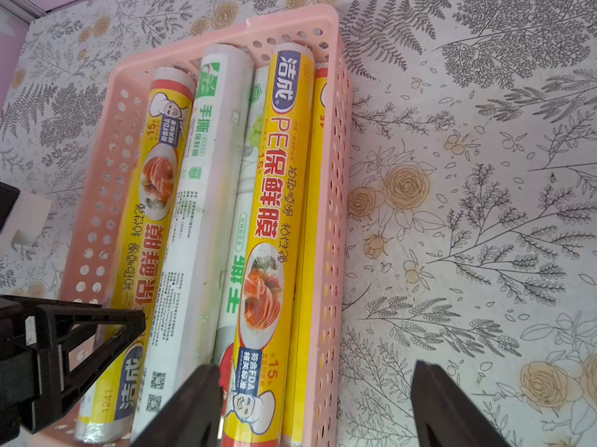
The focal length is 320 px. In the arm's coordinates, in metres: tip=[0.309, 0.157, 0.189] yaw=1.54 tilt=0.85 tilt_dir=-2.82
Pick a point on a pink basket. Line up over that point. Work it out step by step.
Pink basket: at (307, 25)
Where the gripper would land: (396, 346)
Offset right in the image ≈ -0.045 m
Offset up in the image ≈ 0.236 m
Image right, in the arm's axes = (cos(yaw), sin(yaw)) = (cos(1.54), sin(1.54)) = (0.031, 1.000)
Image up, in the arm's axes = (-sin(yaw), cos(yaw)) = (-1.000, 0.031)
Move = offset right × image right + offset up × image up = -0.045 × (0.031, 1.000) + 0.236 × (-1.000, 0.031) = (-0.237, -0.038) m
Target = tip + move = (0.309, 0.157) + (-0.237, -0.038) = (0.072, 0.119) m
Length of the move = √((-0.237)² + (-0.038)²) = 0.240 m
Lined up before moving (within 0.02 m)? 0.240 ≥ 0.02, so no
